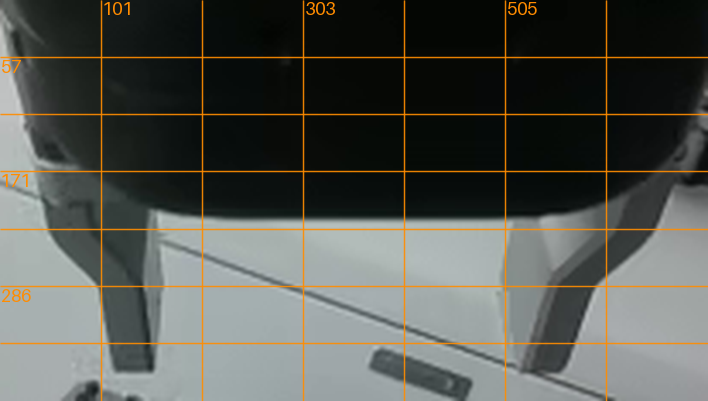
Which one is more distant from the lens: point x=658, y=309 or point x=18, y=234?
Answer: point x=658, y=309
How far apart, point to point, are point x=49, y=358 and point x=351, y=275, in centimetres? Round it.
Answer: about 37 cm
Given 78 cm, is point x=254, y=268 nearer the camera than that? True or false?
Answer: false
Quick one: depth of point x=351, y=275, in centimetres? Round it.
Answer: about 126 cm
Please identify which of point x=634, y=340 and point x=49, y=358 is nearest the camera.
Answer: point x=49, y=358
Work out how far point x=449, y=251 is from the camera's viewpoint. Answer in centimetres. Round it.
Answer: about 136 cm
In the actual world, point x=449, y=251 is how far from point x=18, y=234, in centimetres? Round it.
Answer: about 54 cm
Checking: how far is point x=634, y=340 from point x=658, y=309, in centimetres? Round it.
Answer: about 5 cm
